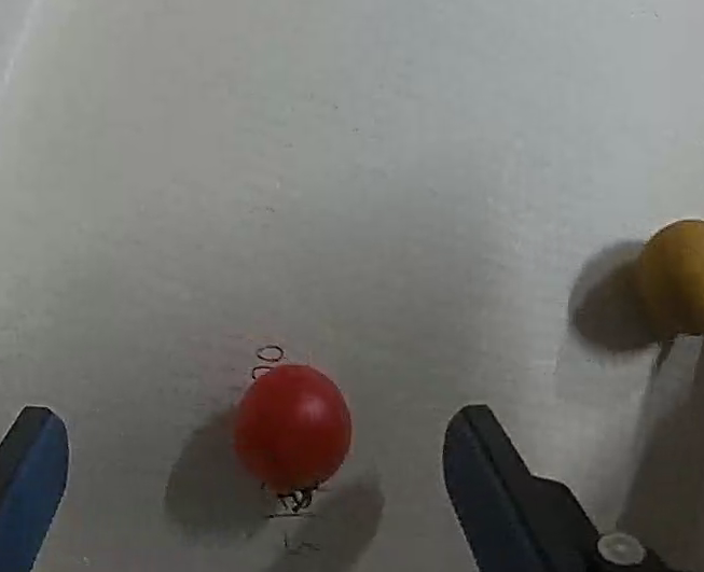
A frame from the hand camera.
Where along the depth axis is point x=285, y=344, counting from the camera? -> 144 mm.
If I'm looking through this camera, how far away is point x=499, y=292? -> 149 mm.
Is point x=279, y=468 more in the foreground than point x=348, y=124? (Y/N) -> Y.
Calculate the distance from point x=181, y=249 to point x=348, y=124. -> 47 mm.
